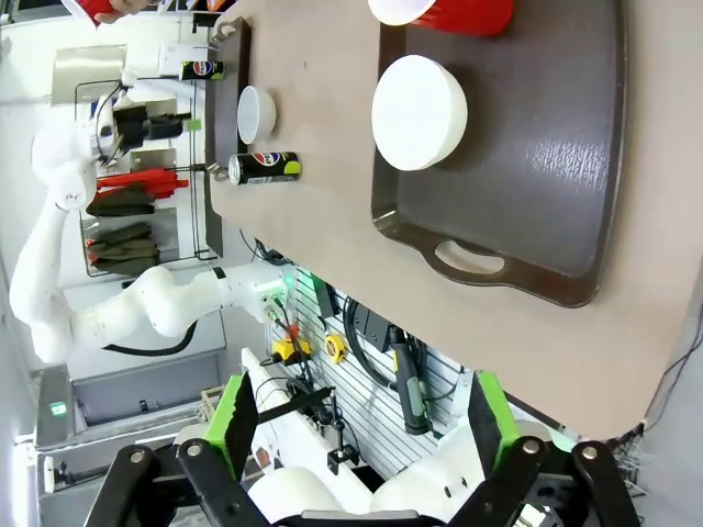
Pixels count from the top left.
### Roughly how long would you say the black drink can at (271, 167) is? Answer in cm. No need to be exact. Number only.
12

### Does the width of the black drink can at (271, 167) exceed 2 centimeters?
Yes

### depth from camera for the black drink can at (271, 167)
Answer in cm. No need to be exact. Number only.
63

